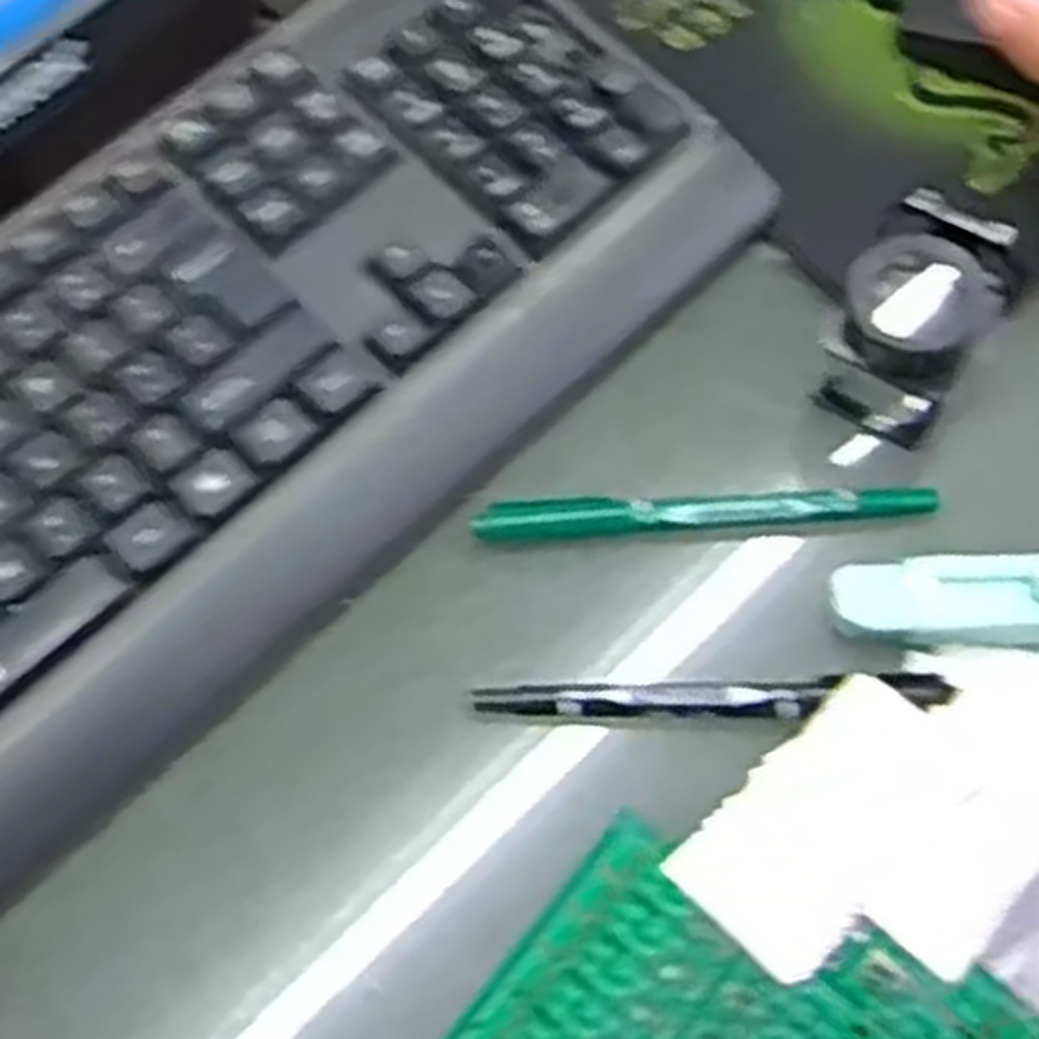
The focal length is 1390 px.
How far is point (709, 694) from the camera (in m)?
0.391
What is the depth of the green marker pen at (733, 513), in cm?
41.5
